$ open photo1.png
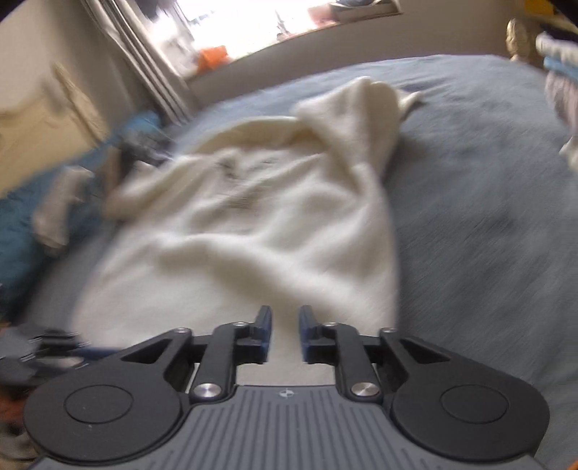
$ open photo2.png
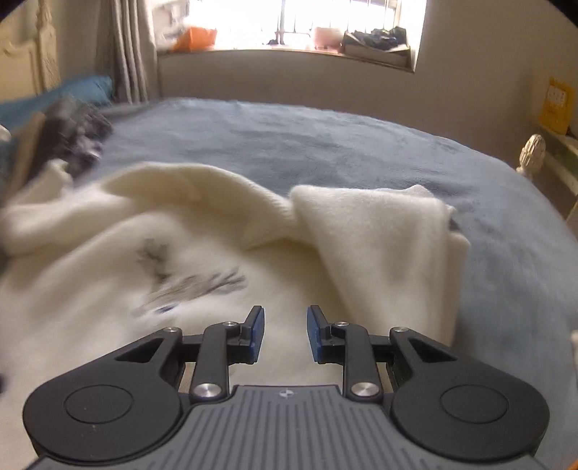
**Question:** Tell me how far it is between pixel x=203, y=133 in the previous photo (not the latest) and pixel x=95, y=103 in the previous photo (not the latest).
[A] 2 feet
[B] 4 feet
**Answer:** [B] 4 feet

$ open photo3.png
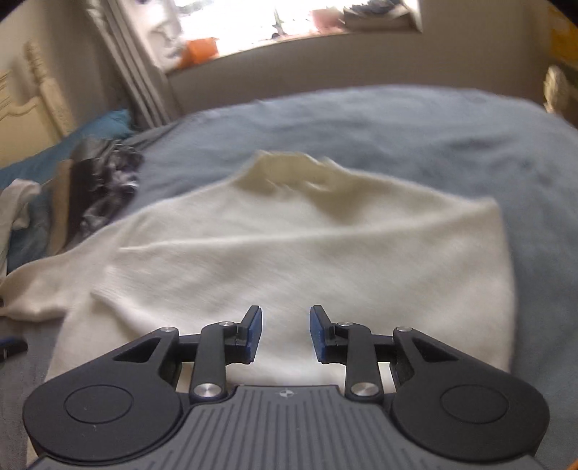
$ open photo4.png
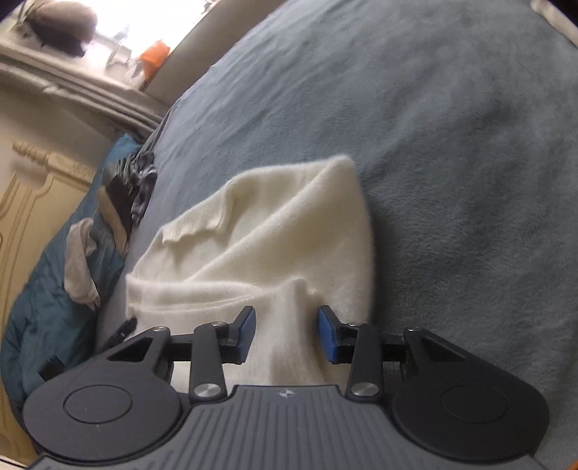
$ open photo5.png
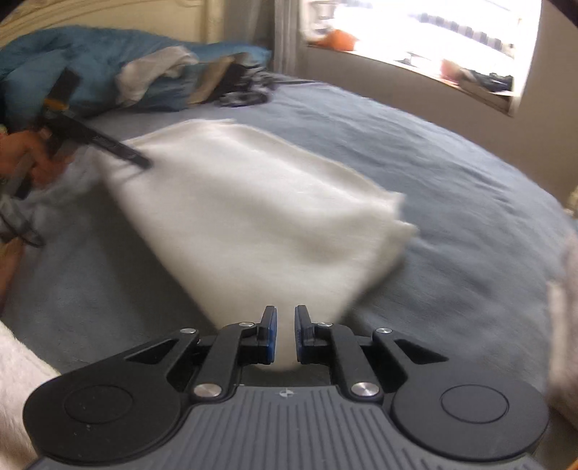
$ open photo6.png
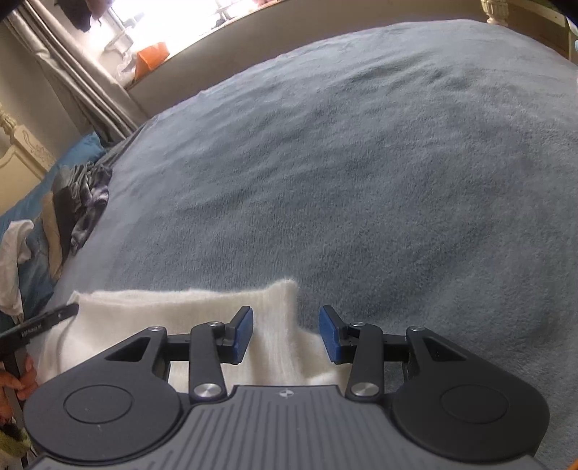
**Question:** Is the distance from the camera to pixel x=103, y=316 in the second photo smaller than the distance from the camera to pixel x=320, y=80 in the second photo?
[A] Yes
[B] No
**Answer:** [A] Yes

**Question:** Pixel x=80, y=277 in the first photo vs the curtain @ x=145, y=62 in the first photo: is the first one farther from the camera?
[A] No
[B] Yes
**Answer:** [A] No

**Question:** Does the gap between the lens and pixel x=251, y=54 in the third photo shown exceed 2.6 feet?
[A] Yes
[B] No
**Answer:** [A] Yes

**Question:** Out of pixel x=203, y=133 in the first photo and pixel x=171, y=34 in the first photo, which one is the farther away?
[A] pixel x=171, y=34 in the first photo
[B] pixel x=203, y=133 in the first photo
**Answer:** [A] pixel x=171, y=34 in the first photo

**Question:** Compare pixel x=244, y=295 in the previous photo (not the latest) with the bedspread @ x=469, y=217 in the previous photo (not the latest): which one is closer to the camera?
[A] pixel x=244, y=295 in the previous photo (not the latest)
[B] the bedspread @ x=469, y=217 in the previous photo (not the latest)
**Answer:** [A] pixel x=244, y=295 in the previous photo (not the latest)

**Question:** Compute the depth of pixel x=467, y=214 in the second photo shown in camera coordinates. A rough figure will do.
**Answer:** 1 foot

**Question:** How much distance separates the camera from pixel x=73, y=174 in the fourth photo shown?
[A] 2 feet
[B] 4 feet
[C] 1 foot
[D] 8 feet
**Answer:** [B] 4 feet

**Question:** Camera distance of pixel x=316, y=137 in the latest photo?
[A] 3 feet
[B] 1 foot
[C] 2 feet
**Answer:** [B] 1 foot

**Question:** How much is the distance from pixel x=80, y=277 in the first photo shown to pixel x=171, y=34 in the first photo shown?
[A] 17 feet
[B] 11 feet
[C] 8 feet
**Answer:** [C] 8 feet

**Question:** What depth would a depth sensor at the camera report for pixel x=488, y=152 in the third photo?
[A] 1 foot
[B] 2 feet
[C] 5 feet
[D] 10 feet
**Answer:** [A] 1 foot

